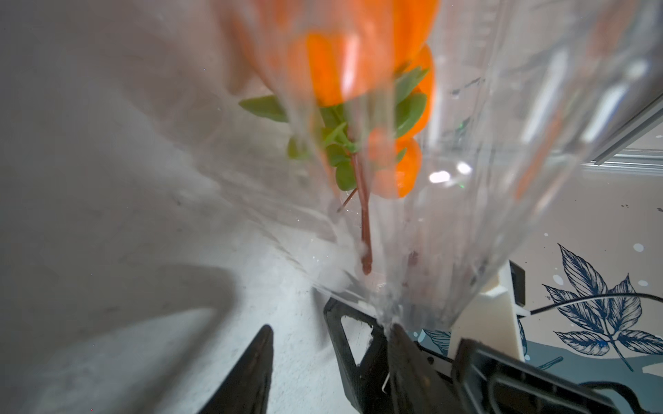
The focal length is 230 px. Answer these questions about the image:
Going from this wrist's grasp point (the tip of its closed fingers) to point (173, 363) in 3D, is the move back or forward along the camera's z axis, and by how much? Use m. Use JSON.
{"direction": "back", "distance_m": 0.017}

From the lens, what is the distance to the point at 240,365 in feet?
0.236

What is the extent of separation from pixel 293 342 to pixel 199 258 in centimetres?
10.5

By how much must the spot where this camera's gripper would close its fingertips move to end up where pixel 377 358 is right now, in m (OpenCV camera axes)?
(0.036, 0.063, 0.085)

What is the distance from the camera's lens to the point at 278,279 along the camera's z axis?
130 millimetres

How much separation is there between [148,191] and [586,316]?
742 millimetres

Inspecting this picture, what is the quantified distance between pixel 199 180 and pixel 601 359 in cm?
73.8

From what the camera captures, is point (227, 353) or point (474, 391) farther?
point (227, 353)

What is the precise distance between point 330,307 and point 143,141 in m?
0.145

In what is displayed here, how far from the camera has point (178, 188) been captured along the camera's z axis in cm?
7.1

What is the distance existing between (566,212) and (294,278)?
2.339 feet

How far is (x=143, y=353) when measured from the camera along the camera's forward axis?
0.069 meters

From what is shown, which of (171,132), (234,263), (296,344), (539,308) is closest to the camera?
(171,132)

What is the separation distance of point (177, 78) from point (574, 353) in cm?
73.7

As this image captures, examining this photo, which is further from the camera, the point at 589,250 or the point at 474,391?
the point at 589,250

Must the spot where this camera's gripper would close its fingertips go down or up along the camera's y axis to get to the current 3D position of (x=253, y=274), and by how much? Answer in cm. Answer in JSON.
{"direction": "up", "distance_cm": 1.9}

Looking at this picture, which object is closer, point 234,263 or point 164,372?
point 164,372

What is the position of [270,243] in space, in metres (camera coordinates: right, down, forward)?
(-0.030, 0.020, 0.118)

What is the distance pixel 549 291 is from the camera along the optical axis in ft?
1.677

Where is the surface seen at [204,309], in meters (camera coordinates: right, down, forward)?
(-0.047, 0.037, 0.087)

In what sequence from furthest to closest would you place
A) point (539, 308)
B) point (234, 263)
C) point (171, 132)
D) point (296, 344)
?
point (539, 308) → point (296, 344) → point (234, 263) → point (171, 132)

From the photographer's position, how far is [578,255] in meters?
0.516

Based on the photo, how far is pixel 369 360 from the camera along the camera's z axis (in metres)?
0.181

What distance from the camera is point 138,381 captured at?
0.225 feet

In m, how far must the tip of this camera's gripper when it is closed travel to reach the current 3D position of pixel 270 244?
0.049

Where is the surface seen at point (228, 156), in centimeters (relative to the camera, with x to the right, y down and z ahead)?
(-3.7, -1.6, 8.6)

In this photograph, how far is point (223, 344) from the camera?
9.8cm
